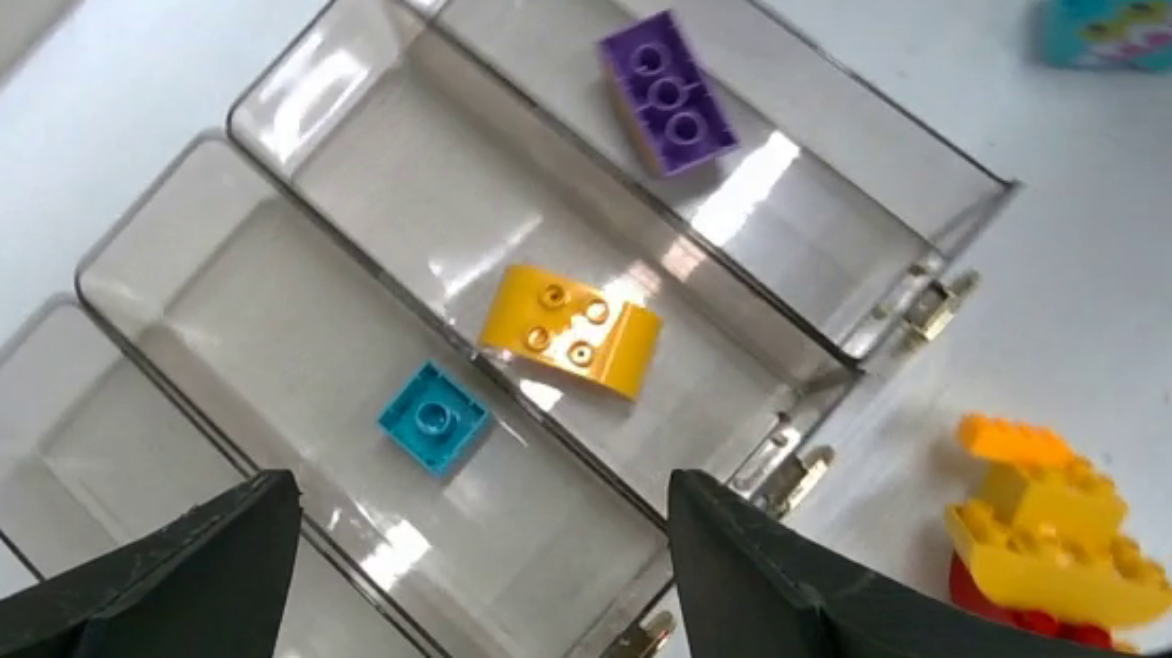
Q: Suppose the yellow brick near (1071, 501) and the purple lego near (676, 119) swapped spots. In the image, which side of the yellow brick near (1071, 501) would the purple lego near (676, 119) then be on: left or right?
A) right
B) left
A: A)
Q: Sliding the camera sideways to get the yellow brick near (1071, 501) out of the shot quickest, which way should it move, right or left?
A) right
B) left
A: B)
Q: If you read the image row by row starting at the top edge, which of the purple lego near (676, 119) or the yellow brick near (1071, 501) comes up first?
A) the yellow brick
B) the purple lego
A: B)
Q: Scanning this photo from top to bottom, which do you reach first, the purple lego near (676, 119) or the yellow brick near (1071, 501)?
A) the purple lego
B) the yellow brick
A: A)
